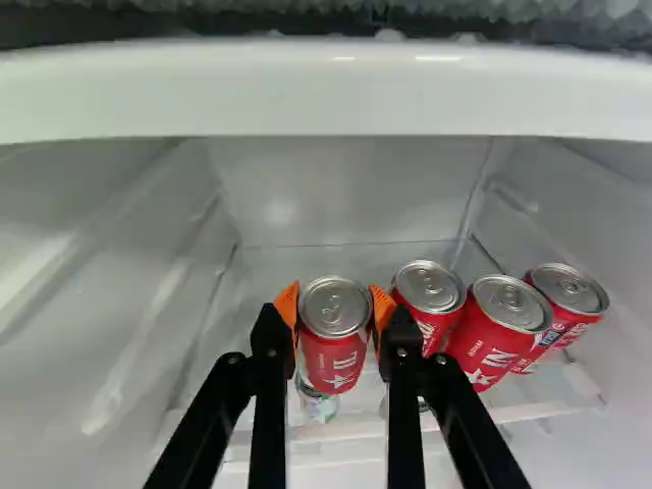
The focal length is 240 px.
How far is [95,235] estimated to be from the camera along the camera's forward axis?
14.3 centimetres

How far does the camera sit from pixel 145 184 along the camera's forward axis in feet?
0.62

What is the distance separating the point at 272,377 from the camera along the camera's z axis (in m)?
0.11

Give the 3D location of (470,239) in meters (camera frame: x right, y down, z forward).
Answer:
(0.218, -0.023, 0.393)

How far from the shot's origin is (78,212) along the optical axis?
0.439 ft

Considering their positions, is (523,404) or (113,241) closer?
(113,241)

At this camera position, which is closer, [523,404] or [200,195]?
[523,404]

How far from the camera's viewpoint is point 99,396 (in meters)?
0.14

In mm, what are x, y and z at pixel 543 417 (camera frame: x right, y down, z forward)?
(186, 146, 212)

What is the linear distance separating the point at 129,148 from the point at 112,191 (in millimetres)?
39

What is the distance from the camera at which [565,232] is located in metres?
0.24

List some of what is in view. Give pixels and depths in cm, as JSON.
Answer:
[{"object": "red can", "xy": [335, 358], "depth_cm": 16.4}, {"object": "shelf", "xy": [530, 413], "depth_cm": 21.2}]

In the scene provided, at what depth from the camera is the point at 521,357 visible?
0.578ft

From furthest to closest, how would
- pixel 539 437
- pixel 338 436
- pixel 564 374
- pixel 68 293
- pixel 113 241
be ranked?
1. pixel 539 437
2. pixel 564 374
3. pixel 338 436
4. pixel 113 241
5. pixel 68 293

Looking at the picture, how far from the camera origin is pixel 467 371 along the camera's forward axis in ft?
0.66

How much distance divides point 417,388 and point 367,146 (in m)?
0.28

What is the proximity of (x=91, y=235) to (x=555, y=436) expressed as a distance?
46.4 centimetres

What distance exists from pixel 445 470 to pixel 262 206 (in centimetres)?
43.6
